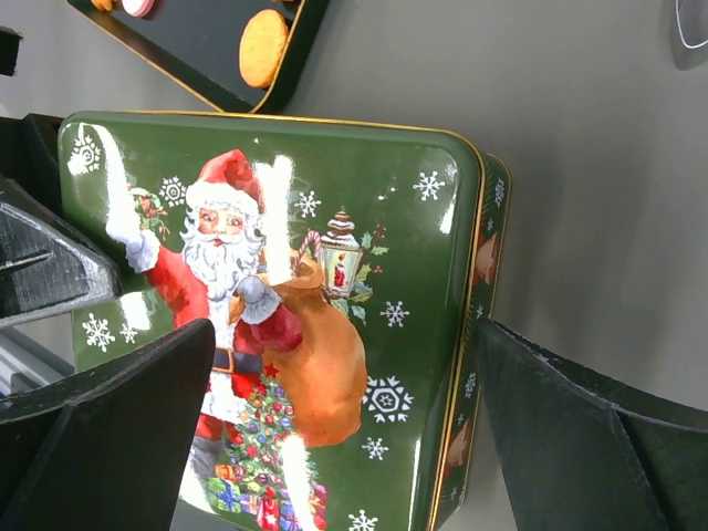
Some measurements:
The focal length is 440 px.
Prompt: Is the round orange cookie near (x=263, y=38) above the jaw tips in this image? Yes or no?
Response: Yes.

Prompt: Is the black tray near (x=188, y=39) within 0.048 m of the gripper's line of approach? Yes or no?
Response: No.

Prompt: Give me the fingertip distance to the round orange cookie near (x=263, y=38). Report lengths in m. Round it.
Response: 0.19 m.

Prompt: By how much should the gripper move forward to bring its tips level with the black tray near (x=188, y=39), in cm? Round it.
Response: 24 cm or so.

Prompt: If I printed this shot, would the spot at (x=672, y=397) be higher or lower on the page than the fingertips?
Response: The spot at (x=672, y=397) is lower in the shot.

